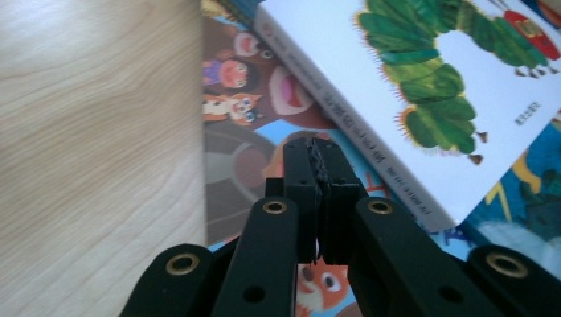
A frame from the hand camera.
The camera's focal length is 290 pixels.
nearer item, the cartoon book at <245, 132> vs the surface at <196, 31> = cartoon book at <245, 132>
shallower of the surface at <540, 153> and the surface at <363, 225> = surface at <363, 225>
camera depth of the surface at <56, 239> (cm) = 11.7
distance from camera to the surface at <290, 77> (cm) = 15.1
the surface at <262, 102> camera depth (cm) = 14.1
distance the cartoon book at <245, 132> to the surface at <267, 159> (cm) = 1.6
